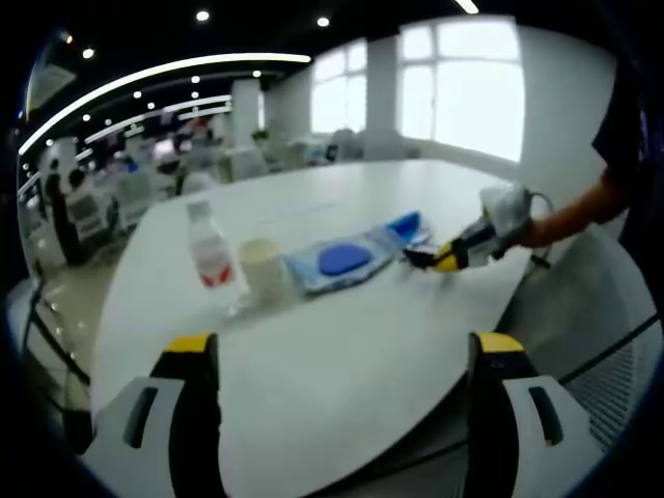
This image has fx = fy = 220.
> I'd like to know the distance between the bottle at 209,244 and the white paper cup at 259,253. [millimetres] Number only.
84
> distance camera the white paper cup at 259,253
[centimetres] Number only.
30.8
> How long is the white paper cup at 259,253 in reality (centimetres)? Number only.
9.6
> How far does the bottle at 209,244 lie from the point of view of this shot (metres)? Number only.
0.238
